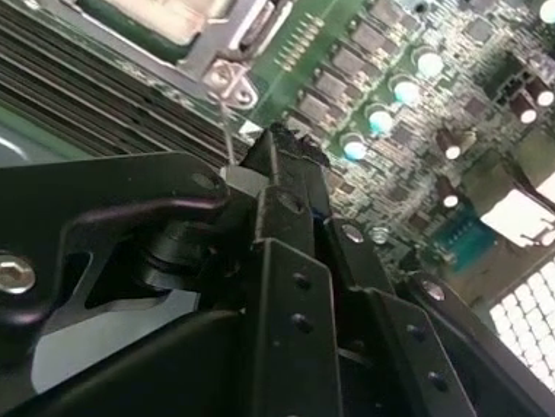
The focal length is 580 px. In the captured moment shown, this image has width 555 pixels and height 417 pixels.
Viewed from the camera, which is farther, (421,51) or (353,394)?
(421,51)

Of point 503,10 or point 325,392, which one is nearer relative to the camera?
point 325,392

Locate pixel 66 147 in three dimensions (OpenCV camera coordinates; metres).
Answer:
(-0.084, -0.024, 0.225)

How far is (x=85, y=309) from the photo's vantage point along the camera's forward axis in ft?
0.311

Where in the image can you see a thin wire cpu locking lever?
[222,115]

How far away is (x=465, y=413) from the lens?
0.081 meters

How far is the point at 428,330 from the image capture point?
97 mm

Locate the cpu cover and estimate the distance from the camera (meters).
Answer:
(264, 3), 0.189 meters

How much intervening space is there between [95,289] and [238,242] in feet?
0.095

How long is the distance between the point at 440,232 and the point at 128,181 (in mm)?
178

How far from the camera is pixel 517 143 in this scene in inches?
8.77

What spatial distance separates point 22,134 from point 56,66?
3.5 cm

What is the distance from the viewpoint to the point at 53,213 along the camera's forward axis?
3.19 inches

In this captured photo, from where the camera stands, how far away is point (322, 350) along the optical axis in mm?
79

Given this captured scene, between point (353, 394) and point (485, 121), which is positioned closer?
point (353, 394)

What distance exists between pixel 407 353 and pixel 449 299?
3.5cm

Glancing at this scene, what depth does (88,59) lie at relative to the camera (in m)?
0.203

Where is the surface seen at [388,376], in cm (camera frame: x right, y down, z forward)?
(1.6, 2.5, 8.7)

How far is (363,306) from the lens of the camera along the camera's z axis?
3.98 inches
